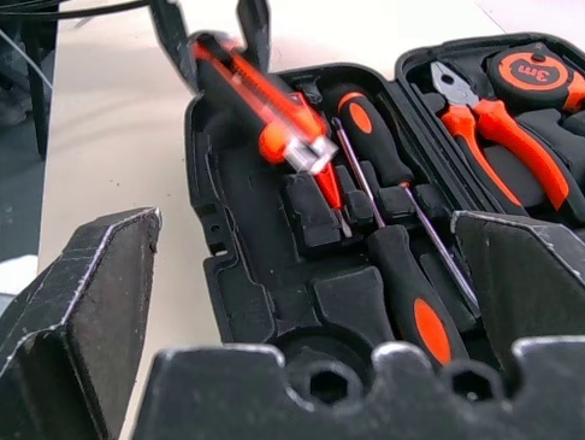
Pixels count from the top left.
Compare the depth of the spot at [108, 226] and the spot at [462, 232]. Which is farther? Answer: the spot at [462, 232]
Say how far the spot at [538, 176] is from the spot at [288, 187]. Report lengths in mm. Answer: ~147 mm
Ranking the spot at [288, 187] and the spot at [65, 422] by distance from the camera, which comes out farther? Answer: the spot at [288, 187]
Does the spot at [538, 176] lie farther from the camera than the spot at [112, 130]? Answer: nope
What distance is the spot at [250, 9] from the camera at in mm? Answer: ~269 mm
